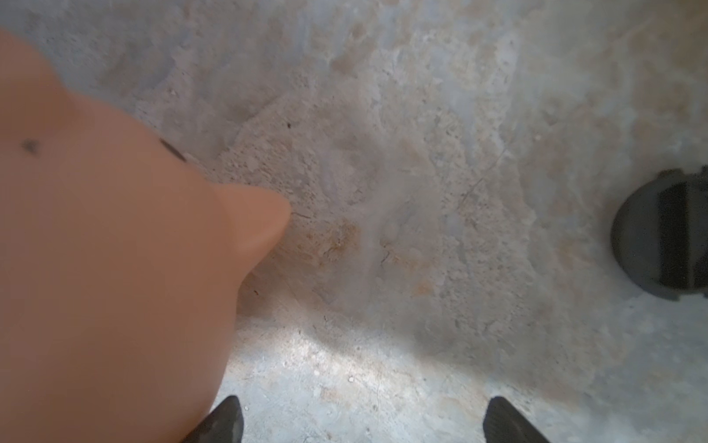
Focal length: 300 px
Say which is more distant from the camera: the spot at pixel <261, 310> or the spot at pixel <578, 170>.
The spot at pixel <261, 310>.

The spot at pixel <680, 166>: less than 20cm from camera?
Yep.

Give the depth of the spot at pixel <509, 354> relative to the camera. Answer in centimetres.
10.6cm.

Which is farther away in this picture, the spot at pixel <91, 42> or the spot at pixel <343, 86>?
The spot at pixel <91, 42>.

